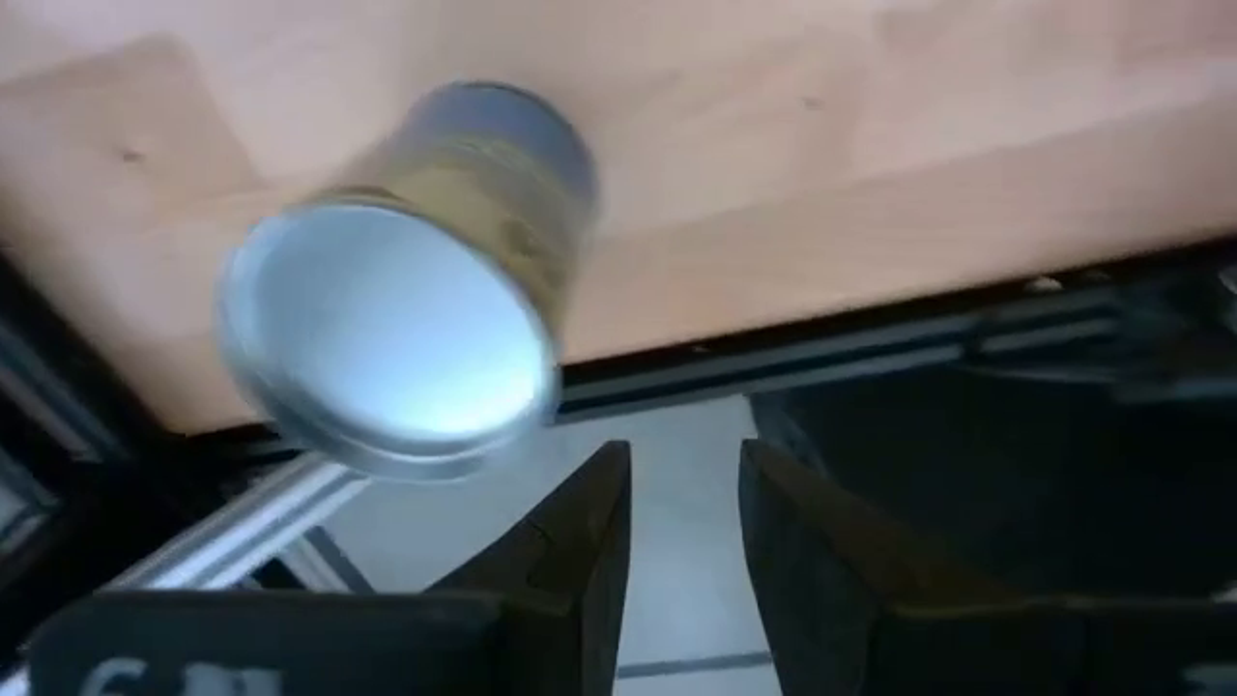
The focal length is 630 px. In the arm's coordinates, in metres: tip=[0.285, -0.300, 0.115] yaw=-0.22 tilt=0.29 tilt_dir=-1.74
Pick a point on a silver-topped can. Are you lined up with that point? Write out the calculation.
Silver-topped can: pixel (393, 287)
Going straight down, the gripper lands at: (649, 184)
Offset right in the picture ≈ -0.059 m
Offset up in the picture ≈ 0.012 m (measured in the arm's xy plane; from this camera angle, the point appears below the landing spot)
Picture right, in the arm's axes = (cos(yaw), sin(yaw)) = (cos(-0.22), sin(-0.22)) = (0.976, -0.218)
Picture up, in the arm's axes = (-sin(yaw), cos(yaw)) = (0.218, 0.976)
Move = offset right · picture right + offset up · picture up = -0.059 · (0.976, -0.218) + 0.012 · (0.218, 0.976) = (-0.055, 0.025) m
Target = tip + move = (0.285, -0.300) + (-0.055, 0.025) = (0.230, -0.275) m
Distance to move = √((-0.055)² + 0.025²) = 0.060 m
Lined up (within 0.02 m)? 0.060 ≥ 0.02, so no
